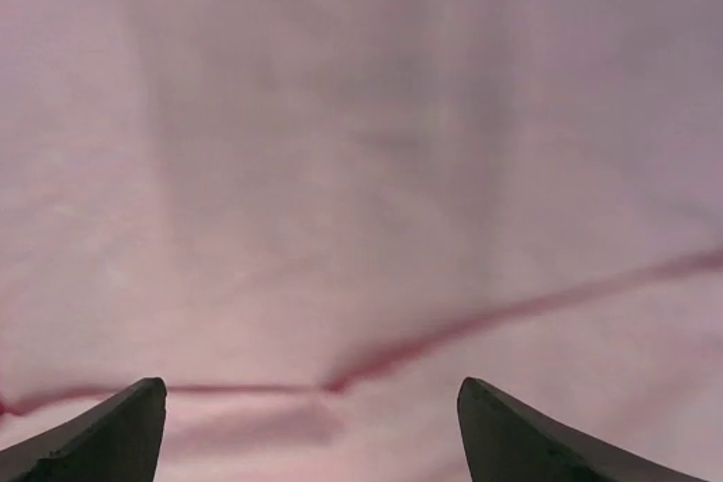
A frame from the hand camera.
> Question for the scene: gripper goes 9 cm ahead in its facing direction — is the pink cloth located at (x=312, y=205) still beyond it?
Yes.
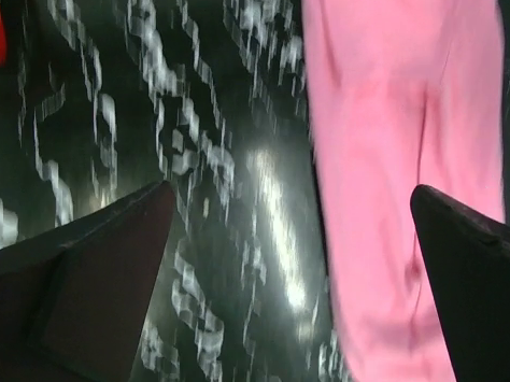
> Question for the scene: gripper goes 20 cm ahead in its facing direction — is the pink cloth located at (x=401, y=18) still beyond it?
Yes.
